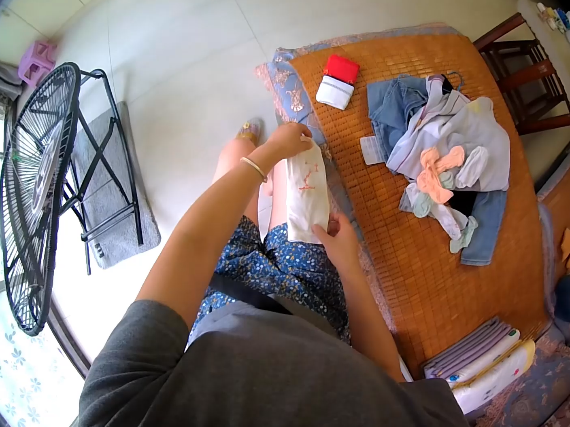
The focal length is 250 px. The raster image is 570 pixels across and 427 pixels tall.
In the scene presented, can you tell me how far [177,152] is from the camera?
3.752ft

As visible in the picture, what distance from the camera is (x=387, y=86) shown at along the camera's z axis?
0.565 m

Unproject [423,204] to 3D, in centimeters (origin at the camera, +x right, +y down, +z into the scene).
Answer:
(35.8, -2.2, 57.6)

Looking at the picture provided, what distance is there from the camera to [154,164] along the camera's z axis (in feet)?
3.587

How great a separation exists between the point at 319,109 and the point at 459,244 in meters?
0.601

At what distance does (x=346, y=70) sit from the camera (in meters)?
0.578

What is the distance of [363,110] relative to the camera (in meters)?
0.613

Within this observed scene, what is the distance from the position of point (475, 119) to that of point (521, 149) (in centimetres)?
50.9

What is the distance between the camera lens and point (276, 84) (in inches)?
25.66

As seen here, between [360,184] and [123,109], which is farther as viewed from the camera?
[123,109]

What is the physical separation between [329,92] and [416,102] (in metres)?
0.233

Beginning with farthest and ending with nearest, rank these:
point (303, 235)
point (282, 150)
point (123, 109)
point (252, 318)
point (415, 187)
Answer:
point (123, 109) → point (415, 187) → point (303, 235) → point (282, 150) → point (252, 318)

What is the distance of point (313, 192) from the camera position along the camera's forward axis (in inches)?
20.28

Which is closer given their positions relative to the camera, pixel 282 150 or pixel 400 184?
pixel 282 150

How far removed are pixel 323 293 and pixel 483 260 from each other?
619 millimetres

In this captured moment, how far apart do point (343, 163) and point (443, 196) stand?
0.900 ft

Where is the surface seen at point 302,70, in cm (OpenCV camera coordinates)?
(4.0, -39.9, 61.4)

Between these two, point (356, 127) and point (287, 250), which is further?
point (356, 127)

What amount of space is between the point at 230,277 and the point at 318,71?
57.0cm

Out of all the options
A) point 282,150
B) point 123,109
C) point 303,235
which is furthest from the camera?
point 123,109

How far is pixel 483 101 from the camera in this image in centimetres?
58.7

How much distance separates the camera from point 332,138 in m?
0.629

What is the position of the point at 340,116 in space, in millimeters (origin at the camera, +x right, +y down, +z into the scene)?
(143, -259, 613)
